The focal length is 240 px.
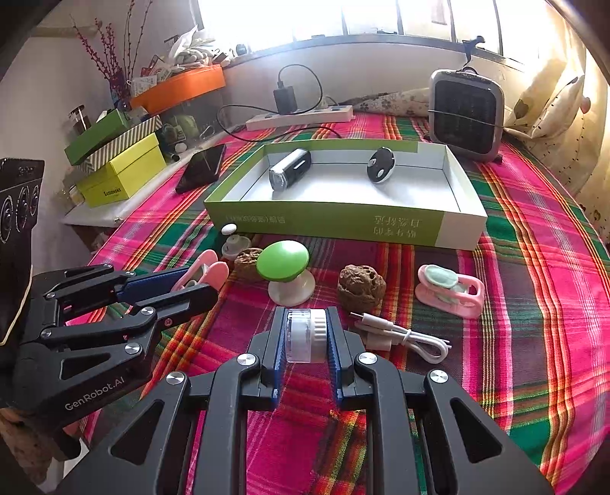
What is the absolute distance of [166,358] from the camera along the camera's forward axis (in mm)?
137

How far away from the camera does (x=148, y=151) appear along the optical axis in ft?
1.35

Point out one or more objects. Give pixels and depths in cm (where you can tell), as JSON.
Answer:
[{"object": "green tray", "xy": [327, 223], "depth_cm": 18.0}, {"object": "white cable", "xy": [403, 337]}, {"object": "small white jar", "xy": [305, 335], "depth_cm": 10.1}, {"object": "yellow box", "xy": [122, 171], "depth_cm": 35.9}]

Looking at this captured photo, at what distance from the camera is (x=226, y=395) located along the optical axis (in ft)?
0.20

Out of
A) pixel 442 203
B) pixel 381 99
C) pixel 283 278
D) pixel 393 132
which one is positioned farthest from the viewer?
pixel 381 99

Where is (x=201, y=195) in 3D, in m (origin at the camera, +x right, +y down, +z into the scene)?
(-0.144, -0.085, 0.302)

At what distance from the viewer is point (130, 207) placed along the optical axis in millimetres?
352

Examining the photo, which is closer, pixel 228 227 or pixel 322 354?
pixel 322 354

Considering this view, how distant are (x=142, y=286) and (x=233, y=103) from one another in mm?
687

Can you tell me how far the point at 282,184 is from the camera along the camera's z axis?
0.25 m

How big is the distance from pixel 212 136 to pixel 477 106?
2.069ft

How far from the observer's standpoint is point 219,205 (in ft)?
0.65

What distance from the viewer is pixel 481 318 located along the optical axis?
0.12 meters

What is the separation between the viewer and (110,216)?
354 mm

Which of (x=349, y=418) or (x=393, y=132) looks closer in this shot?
(x=349, y=418)

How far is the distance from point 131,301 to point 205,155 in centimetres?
36.7

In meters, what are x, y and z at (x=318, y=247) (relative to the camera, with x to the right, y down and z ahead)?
(0.012, -0.006, 0.187)

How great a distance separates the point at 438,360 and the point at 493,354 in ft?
0.14
